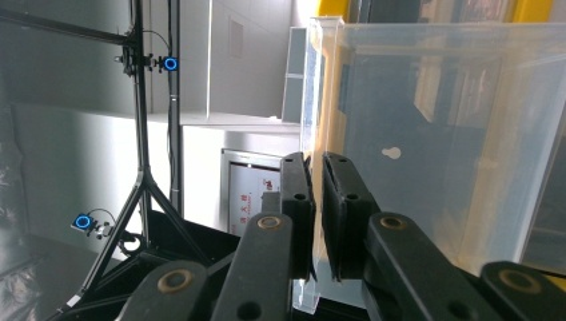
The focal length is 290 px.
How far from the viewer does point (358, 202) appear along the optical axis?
0.254 feet

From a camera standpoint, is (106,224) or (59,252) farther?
(59,252)

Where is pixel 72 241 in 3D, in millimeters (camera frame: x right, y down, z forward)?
(-1559, 596, 2121)

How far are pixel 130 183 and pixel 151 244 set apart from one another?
17.51 inches

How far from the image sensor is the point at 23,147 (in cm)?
215.8

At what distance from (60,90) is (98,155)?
1.832 ft

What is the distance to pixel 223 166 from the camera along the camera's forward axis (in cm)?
161.1

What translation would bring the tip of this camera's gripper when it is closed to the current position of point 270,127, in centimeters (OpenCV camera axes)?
(-9.2, -20.7, 165.2)

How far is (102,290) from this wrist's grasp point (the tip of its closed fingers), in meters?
1.537

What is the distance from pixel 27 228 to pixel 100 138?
1223 mm

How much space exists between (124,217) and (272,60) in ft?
7.130

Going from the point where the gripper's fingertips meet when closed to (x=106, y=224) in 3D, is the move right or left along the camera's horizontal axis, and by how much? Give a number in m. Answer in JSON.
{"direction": "left", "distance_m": 0.876}

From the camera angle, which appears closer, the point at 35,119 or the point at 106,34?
the point at 106,34

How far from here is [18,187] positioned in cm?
218.7

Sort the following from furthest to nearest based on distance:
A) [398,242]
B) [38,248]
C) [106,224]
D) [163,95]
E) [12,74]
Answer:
[38,248]
[12,74]
[163,95]
[106,224]
[398,242]

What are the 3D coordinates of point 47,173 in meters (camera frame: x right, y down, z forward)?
(-1.730, 0.092, 2.101)

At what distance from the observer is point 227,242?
54.15 inches

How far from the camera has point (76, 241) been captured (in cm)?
210.2

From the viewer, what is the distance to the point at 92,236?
1400mm

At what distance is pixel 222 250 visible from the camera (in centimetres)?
138.9

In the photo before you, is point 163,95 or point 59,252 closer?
point 163,95

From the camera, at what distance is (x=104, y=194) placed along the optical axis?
6.204 ft

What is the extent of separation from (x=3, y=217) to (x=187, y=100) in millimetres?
1657

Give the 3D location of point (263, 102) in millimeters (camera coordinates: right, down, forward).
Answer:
(-198, -572, 2847)

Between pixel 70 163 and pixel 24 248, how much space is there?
969mm

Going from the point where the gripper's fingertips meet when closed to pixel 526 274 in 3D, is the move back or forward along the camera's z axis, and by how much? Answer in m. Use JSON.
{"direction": "back", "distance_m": 0.056}

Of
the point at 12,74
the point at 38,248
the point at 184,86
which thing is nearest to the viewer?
the point at 184,86
